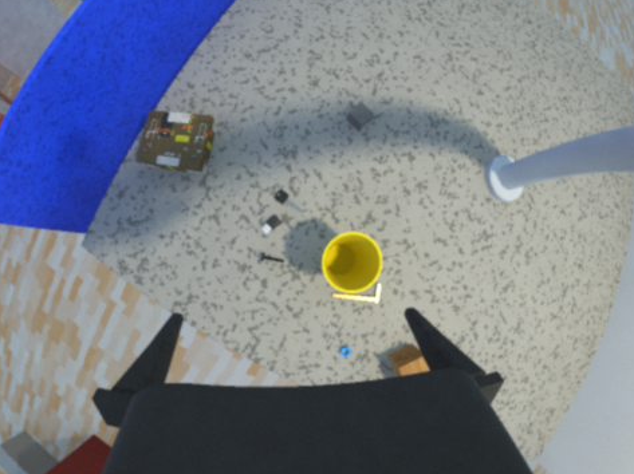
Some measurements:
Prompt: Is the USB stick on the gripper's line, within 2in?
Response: nope

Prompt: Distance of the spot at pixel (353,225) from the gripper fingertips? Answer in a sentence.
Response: The gap between the jaw tips and the spot at pixel (353,225) is about 15.9in.

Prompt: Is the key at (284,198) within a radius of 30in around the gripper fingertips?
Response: yep

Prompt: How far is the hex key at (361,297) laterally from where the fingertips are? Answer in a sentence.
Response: The arm's lateral step to align the jaws with the hex key at (361,297) is 5.3in to the right.

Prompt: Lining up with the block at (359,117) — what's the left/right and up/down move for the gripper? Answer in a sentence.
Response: In the wrist camera view, aligning the jaws with the block at (359,117) takes a move of 5.5in to the right and 3.1in up.

